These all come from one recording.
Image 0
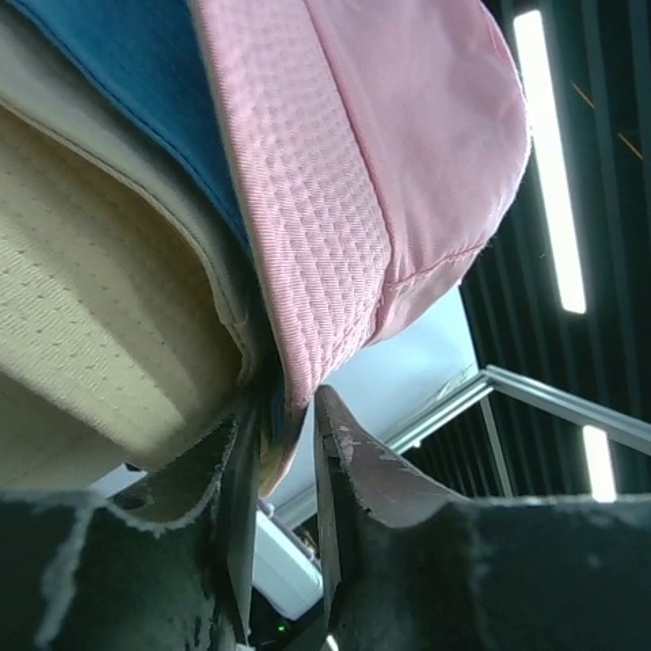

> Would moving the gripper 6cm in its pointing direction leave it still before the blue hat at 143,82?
No.
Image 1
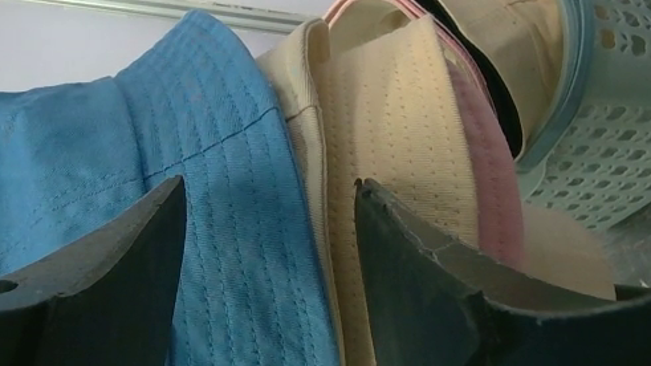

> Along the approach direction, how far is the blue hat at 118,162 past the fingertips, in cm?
2.0
